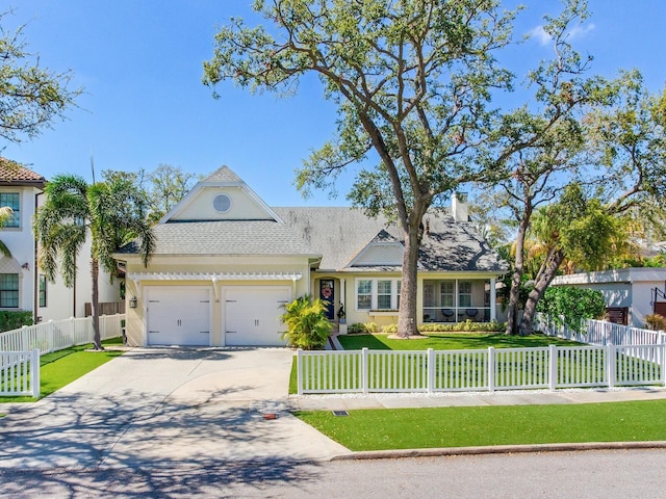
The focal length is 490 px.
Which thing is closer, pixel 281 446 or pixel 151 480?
pixel 151 480

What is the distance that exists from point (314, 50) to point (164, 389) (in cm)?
1239

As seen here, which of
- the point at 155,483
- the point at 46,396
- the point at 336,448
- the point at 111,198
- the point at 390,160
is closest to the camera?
the point at 155,483

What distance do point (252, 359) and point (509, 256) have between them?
2254 centimetres

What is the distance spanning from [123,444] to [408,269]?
45.8ft

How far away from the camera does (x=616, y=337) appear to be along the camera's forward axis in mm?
16641

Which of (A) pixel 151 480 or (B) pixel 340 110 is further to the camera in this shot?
(B) pixel 340 110

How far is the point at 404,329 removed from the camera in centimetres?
1995

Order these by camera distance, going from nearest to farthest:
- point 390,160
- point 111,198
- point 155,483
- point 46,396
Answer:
point 155,483 → point 46,396 → point 111,198 → point 390,160

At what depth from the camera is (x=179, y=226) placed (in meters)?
19.0

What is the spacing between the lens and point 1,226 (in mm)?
19047

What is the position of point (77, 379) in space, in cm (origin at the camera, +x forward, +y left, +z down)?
(1242, 652, 333)

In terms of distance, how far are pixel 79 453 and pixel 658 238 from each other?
29.2 meters

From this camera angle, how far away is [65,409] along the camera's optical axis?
32.8 feet

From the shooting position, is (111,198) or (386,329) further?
(386,329)

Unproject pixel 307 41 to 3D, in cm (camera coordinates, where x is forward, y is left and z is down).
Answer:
(1712, 90, -734)

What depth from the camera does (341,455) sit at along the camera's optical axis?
7348 millimetres

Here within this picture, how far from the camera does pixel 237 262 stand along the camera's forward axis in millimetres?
17719

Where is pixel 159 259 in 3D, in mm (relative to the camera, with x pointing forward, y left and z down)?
(17672, 6290, 359)

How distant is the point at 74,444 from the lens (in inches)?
315

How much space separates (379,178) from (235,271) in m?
8.75

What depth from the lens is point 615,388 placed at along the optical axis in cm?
1172

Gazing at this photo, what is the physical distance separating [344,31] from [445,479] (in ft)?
45.0
